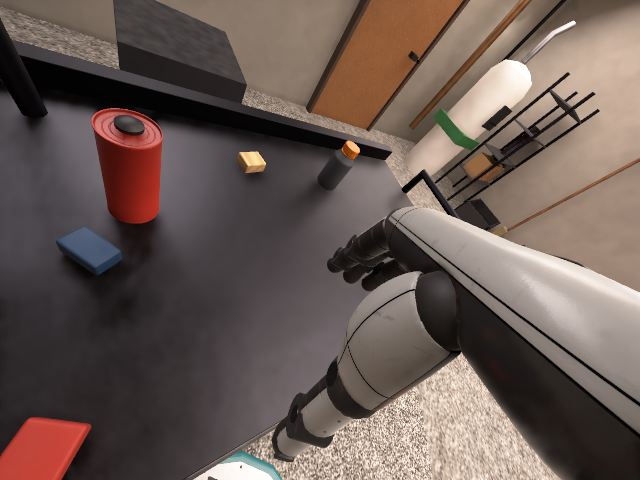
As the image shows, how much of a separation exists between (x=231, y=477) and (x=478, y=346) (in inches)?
42.97

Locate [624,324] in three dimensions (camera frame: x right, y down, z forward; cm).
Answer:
(7.0, 1.9, 5.5)

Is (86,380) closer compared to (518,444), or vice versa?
(86,380)

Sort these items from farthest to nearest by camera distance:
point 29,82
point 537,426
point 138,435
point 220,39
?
point 220,39 → point 29,82 → point 138,435 → point 537,426

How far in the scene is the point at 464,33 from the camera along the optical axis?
3.037 meters

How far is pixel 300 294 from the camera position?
0.483 m

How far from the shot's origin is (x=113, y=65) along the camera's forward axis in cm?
182.3

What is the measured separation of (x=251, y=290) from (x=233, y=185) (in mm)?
251

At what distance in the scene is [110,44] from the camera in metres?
1.924

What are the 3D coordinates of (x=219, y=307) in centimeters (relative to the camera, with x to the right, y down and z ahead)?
(-16.4, 11.0, 39.3)

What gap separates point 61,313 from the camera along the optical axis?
0.297 metres

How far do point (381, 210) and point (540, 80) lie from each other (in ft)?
15.062

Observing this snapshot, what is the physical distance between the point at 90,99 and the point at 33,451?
56.8 cm

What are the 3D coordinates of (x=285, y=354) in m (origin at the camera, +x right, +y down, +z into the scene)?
(-0.058, 0.193, 0.407)

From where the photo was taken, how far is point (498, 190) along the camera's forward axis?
13.074 ft

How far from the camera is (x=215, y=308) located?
0.389m

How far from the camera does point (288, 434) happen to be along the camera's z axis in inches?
5.71

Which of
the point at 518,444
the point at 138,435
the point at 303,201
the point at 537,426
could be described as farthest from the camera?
the point at 518,444

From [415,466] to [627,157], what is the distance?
13.934 feet

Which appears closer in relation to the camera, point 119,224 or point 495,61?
point 119,224

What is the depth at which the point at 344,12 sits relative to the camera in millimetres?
2353

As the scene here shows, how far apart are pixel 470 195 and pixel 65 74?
5.028 meters

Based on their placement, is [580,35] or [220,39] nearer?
[220,39]
